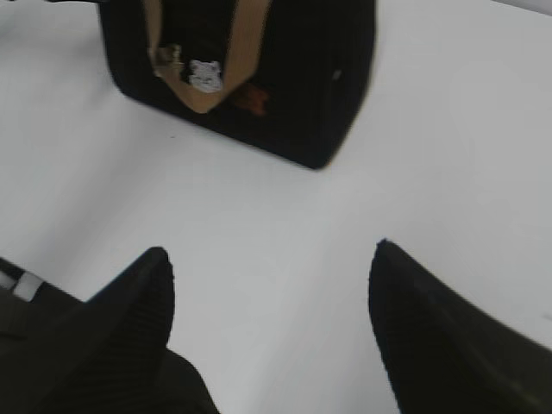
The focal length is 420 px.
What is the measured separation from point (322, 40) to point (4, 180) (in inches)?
13.73

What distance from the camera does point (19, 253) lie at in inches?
15.57

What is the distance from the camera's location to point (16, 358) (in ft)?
0.23

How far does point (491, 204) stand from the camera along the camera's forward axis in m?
0.40

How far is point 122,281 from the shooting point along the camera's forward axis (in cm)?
9.6

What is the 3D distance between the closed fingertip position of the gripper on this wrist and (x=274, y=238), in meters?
0.27

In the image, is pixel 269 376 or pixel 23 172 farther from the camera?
pixel 23 172

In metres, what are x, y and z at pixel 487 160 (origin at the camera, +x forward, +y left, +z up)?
(0.427, -0.210, 0.031)

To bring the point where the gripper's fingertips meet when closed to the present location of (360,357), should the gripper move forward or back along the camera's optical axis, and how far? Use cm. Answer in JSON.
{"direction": "forward", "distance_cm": 21.5}

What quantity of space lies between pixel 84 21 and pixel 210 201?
32.8cm

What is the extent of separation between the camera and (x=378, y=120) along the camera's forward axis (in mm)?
461

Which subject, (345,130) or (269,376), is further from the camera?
(345,130)

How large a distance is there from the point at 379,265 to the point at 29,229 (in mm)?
397

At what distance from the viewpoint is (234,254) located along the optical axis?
0.39 m

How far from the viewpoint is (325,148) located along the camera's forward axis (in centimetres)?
41.2

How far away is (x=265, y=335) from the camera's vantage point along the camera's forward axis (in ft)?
1.14

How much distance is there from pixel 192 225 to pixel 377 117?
22.8 cm

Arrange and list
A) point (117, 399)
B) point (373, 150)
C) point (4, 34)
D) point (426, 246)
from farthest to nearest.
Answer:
1. point (4, 34)
2. point (373, 150)
3. point (426, 246)
4. point (117, 399)

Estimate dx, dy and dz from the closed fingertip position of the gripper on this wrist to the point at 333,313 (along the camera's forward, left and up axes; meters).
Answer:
(0.233, -0.047, -0.077)

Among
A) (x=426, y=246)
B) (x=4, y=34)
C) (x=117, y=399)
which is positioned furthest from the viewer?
(x=4, y=34)

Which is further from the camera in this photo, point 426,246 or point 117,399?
point 426,246

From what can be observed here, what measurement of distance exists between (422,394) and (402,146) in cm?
37.8

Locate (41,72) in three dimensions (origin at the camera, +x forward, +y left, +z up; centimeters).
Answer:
(51.4, 28.4, 14.3)

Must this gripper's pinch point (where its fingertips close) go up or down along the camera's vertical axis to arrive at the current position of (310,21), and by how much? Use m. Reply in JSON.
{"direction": "up", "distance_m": 0.156}

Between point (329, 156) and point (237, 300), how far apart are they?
0.545ft

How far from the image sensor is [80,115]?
1.569ft

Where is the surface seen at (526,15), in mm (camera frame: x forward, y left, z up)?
(535, -312, 221)
